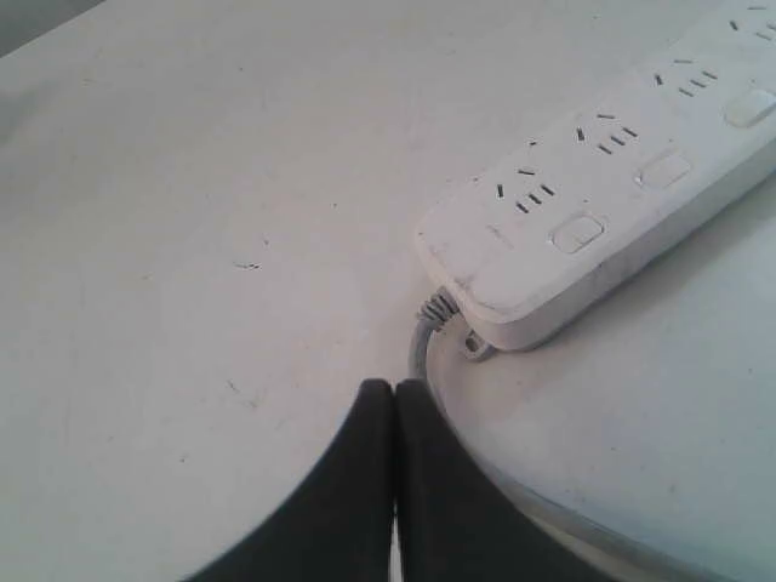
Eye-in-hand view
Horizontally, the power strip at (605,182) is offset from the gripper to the right.
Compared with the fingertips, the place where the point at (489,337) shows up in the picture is higher.
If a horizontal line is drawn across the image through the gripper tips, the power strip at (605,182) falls above it.
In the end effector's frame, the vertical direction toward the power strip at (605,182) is up.
